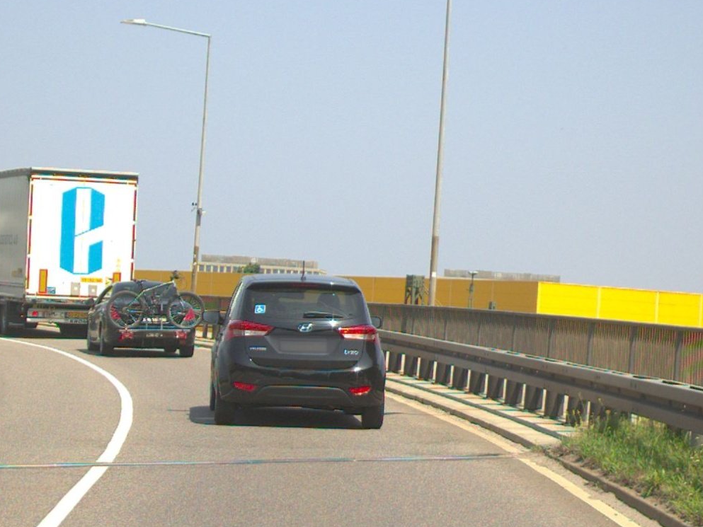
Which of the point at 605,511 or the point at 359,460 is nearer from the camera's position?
the point at 605,511

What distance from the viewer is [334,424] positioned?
25.7m

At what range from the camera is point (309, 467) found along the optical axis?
65.8 ft

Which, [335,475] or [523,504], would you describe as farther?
[335,475]

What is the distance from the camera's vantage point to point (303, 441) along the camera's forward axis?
23.3 m

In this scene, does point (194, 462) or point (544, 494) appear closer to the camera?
point (544, 494)

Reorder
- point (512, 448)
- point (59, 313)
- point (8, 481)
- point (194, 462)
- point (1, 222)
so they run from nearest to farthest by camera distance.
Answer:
point (8, 481) → point (194, 462) → point (512, 448) → point (59, 313) → point (1, 222)

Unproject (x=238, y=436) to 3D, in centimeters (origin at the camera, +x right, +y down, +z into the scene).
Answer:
(-110, 167, 2356)

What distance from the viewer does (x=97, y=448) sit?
2153cm

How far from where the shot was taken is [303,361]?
79.5 ft

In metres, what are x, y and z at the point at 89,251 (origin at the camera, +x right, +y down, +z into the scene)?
(-6.06, -0.27, 55.98)

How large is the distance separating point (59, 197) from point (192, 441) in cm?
3349

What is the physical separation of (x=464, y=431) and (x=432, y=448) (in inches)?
102

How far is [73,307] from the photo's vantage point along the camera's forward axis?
2206 inches

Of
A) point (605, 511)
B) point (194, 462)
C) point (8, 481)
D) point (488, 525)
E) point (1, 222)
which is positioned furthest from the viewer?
point (1, 222)

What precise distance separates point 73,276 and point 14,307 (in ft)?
20.0

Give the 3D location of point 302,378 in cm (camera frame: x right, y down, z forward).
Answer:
(-49, 114, 2420)

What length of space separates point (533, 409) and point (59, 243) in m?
28.1

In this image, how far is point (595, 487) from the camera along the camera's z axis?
18734 millimetres

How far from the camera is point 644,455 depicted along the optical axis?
18623 millimetres

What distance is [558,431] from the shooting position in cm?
2446

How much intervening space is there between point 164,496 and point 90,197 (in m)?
39.2

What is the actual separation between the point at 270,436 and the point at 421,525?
8.25 m
